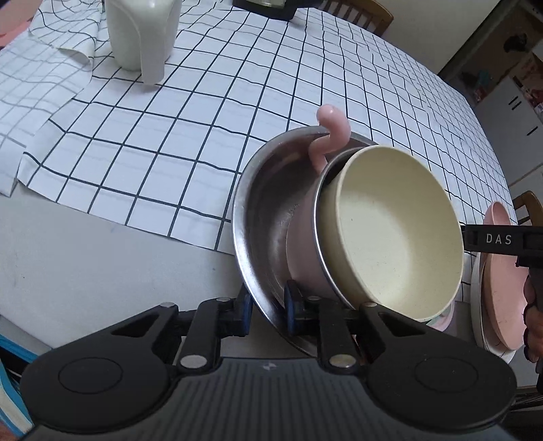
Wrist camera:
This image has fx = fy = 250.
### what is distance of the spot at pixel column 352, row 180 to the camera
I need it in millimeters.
~156mm

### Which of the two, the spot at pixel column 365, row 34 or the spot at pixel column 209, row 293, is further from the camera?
the spot at pixel column 365, row 34

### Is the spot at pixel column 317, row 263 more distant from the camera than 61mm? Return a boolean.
true

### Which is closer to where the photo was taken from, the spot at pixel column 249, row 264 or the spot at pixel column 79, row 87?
the spot at pixel column 249, row 264

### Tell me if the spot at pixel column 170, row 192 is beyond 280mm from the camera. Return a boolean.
false

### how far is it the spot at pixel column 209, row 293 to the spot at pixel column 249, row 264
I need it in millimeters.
~67mm

